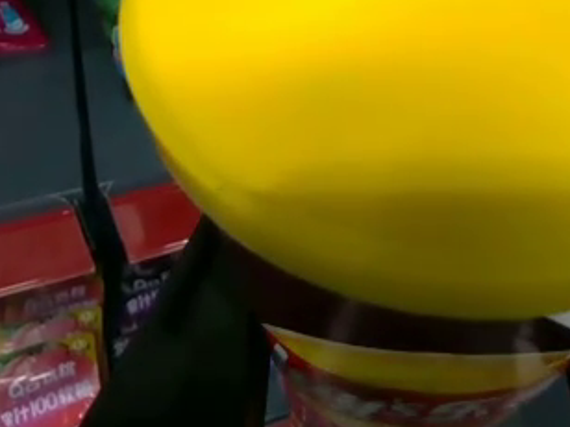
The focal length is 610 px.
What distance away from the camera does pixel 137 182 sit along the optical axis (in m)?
0.351

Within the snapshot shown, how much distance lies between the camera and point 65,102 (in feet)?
1.335

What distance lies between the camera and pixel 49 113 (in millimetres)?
401

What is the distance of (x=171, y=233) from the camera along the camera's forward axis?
0.357 meters

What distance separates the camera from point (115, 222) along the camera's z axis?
35.4 cm

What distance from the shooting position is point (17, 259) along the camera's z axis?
0.353 meters

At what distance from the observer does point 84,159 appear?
1.237ft

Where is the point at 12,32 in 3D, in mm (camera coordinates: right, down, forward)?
(-187, -126, 437)

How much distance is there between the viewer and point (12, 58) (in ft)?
1.455

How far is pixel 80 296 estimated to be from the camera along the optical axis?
772 mm
